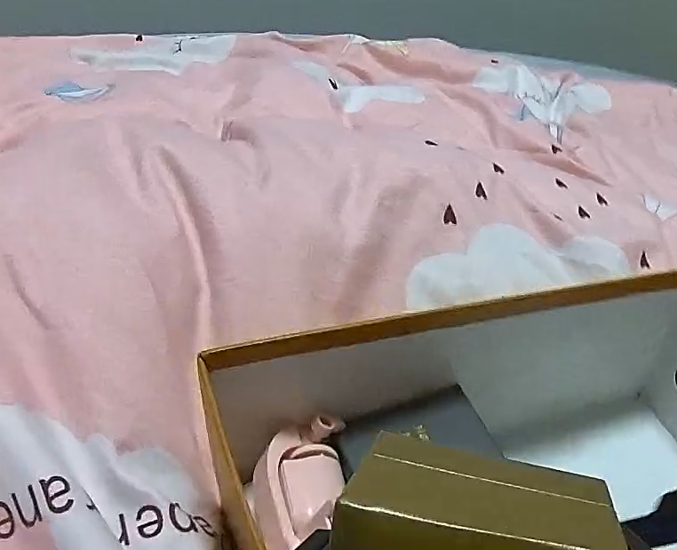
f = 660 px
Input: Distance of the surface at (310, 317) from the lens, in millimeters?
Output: 396 millimeters.
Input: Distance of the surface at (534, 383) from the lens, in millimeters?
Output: 369 millimeters.
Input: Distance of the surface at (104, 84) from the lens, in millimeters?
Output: 682 millimeters.
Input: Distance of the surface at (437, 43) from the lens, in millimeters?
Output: 945 millimeters.
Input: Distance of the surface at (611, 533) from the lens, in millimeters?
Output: 111 millimeters.
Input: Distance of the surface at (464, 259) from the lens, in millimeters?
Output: 450 millimeters.
